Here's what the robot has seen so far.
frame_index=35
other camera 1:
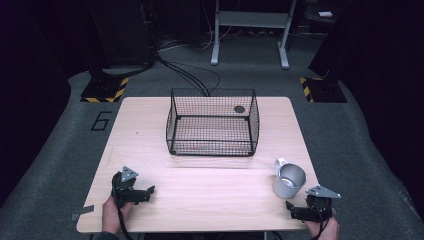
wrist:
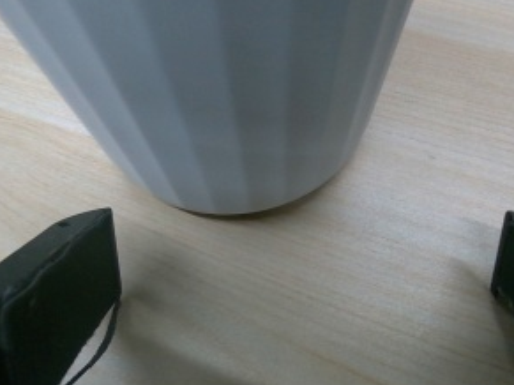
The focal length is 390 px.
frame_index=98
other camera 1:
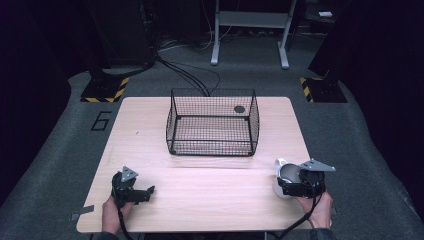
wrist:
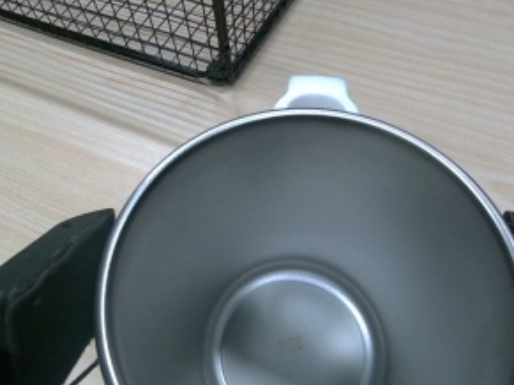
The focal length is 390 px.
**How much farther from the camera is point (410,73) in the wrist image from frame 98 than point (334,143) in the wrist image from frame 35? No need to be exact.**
0.16m

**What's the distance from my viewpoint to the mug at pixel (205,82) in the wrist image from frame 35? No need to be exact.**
0.06m

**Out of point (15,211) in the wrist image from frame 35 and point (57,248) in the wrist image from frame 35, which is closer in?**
point (57,248) in the wrist image from frame 35

